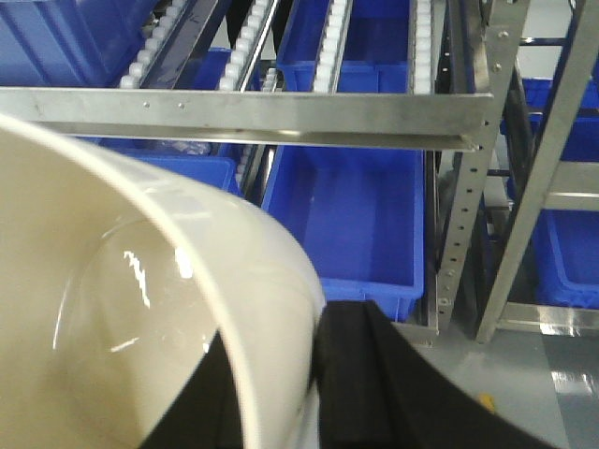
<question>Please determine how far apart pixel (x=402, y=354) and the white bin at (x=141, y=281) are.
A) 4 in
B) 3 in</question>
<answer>A) 4 in</answer>
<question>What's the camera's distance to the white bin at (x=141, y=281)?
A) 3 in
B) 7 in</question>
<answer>B) 7 in</answer>
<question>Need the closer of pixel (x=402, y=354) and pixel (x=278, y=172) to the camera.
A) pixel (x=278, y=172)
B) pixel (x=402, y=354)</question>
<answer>B) pixel (x=402, y=354)</answer>
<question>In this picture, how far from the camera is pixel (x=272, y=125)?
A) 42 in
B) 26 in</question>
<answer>B) 26 in</answer>
